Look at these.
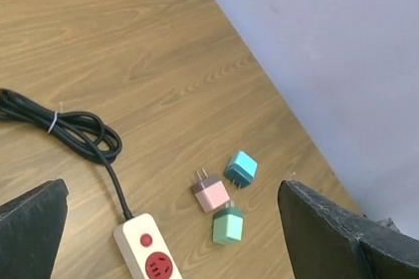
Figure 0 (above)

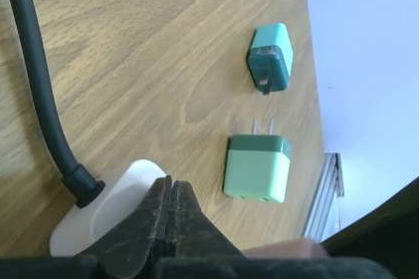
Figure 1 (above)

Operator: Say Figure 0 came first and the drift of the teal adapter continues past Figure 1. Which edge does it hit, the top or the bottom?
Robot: The top
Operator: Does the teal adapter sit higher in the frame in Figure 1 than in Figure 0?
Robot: Yes
